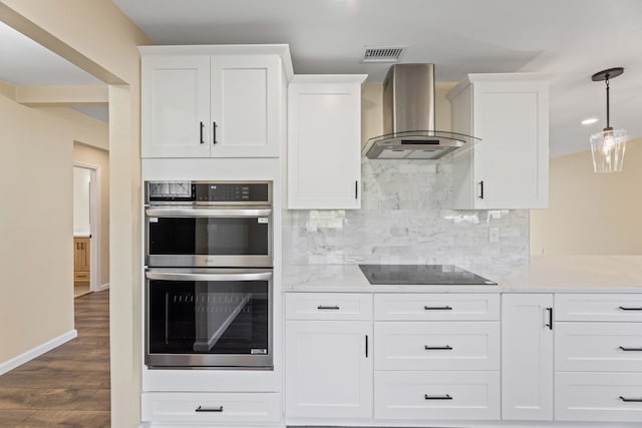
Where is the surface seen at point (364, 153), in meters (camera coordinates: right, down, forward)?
(0.34, -0.46, 2.53)

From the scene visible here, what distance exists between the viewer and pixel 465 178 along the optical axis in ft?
7.93

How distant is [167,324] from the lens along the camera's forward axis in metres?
1.92

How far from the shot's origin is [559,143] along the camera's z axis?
17.2 ft

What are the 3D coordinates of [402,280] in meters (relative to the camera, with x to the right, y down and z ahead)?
(0.53, 0.43, 2.12)

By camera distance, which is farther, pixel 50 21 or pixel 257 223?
pixel 257 223

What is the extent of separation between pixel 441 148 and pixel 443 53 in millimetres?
669

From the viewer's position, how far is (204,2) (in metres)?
1.74

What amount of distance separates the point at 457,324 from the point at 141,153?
7.00ft

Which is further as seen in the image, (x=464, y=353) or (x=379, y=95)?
(x=379, y=95)

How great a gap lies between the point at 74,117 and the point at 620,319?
5.07m

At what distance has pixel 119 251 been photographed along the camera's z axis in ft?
6.13

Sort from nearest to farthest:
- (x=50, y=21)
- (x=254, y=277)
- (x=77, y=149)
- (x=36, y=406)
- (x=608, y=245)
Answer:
1. (x=50, y=21)
2. (x=254, y=277)
3. (x=36, y=406)
4. (x=77, y=149)
5. (x=608, y=245)

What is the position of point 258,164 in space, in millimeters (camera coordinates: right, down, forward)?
(-371, -291, 1938)

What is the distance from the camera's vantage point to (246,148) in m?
1.93

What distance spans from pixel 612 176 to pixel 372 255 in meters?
5.18

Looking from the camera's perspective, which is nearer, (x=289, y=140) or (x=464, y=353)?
(x=464, y=353)

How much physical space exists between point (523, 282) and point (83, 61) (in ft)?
8.91

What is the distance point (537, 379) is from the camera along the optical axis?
194 cm

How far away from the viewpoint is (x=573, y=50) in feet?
7.23

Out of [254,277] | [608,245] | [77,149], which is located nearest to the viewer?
[254,277]

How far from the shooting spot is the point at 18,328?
114 inches

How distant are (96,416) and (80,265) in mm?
4297
